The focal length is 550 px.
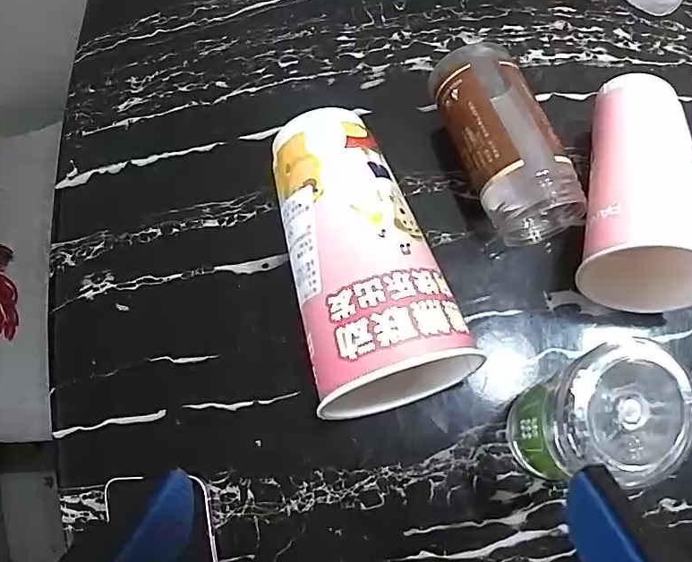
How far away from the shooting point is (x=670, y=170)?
0.873ft

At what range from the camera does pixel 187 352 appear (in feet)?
1.13

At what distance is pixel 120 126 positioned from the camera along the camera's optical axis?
407 millimetres

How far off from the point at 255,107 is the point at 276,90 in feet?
0.07

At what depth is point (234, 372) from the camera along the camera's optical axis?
13.25 inches

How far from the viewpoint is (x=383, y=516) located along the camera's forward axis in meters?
0.30

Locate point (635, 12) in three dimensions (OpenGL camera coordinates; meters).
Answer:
(0.249, 0.242, -0.395)

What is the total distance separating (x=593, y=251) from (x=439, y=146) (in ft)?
0.46

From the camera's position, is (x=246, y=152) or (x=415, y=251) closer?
(x=415, y=251)

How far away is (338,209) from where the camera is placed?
0.28 metres

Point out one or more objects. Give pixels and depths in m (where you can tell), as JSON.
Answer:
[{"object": "clear jar", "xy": [610, 424]}, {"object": "table", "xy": [248, 35], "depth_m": 0.420}]

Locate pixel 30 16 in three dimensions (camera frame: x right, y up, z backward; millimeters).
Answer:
(-468, 393, -647)

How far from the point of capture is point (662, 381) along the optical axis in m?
0.18

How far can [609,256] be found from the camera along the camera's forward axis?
265mm

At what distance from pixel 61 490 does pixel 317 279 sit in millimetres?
240

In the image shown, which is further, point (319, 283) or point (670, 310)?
point (670, 310)

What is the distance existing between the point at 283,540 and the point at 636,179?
292mm

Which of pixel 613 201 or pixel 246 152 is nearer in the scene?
pixel 613 201
